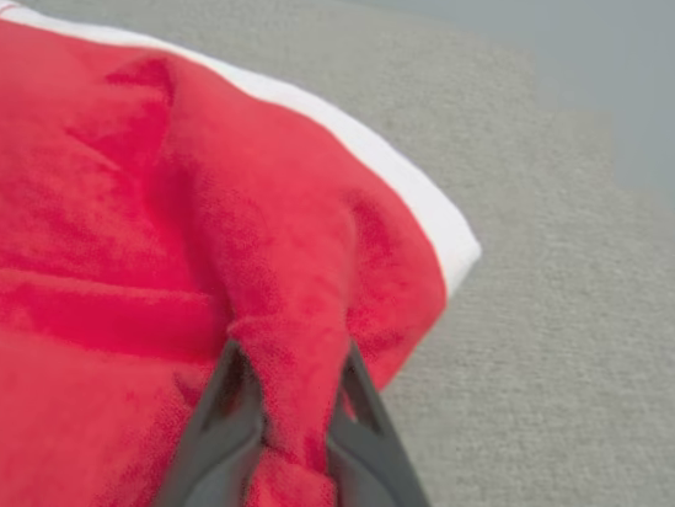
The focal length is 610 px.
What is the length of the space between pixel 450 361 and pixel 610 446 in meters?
0.05

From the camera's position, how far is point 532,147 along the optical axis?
267 mm

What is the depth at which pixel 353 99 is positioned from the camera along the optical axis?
0.804 ft

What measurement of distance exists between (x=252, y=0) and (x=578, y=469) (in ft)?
0.77

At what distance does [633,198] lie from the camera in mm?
264

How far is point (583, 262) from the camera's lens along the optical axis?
22.2 centimetres

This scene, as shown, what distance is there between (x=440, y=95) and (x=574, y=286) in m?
0.11

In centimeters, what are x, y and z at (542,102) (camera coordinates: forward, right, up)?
(30.0, 9.7, 7.1)

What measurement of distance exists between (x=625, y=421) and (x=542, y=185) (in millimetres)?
105

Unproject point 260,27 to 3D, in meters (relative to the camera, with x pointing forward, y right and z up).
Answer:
(0.264, -0.033, 0.096)

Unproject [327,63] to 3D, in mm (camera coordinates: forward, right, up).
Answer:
(259, -5, 79)

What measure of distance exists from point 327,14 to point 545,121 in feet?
0.37

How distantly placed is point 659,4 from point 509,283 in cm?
61.4

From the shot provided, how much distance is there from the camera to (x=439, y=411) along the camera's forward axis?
158 millimetres

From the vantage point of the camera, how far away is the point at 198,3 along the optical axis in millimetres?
263

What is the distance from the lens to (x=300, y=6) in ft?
0.95

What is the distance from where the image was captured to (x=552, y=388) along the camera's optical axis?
17.6 centimetres

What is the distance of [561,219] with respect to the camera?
236 millimetres
